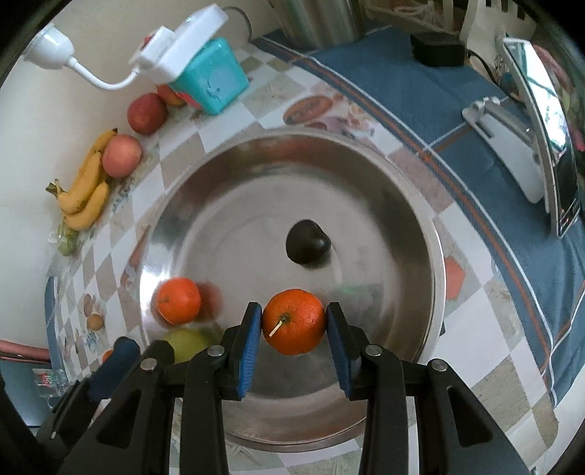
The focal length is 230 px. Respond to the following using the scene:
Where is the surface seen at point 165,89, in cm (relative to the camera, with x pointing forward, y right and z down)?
(23.3, -19.0, -24.4)

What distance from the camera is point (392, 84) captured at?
166 mm

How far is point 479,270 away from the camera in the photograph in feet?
0.371

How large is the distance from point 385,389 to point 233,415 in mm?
126

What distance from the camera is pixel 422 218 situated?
10.6 centimetres

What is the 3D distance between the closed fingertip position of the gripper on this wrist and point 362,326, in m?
0.046

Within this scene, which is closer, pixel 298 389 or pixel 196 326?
pixel 298 389

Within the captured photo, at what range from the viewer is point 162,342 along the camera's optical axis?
11.1 cm

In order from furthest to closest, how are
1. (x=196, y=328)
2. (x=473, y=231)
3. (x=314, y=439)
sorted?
(x=196, y=328), (x=473, y=231), (x=314, y=439)

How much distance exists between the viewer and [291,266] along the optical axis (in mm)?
159

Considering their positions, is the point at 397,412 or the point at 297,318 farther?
the point at 297,318

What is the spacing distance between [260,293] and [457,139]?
211mm

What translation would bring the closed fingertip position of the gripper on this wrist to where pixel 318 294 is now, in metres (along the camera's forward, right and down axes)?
(0.019, 0.017, -0.007)

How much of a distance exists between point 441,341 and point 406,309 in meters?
0.039

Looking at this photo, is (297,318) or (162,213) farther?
(162,213)

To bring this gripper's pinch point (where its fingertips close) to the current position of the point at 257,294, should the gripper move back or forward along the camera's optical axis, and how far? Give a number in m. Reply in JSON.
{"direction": "forward", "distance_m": 0.033}

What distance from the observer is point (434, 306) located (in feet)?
0.310

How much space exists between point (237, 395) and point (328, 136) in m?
0.153

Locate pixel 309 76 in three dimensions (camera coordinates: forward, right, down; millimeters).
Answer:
(200, 21, -201)

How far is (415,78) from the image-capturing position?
160 mm

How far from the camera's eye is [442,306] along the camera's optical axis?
0.093 meters

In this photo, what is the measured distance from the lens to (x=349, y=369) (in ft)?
0.231

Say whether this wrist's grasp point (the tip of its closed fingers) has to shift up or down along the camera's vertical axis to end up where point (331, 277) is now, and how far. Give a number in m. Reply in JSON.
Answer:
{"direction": "up", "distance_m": 0.019}

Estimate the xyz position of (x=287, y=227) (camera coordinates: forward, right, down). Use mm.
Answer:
(166, -3, -17)

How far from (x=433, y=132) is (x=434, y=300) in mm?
145

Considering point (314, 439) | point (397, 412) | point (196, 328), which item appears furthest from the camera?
point (196, 328)

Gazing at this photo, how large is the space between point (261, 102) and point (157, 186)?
6.26 inches
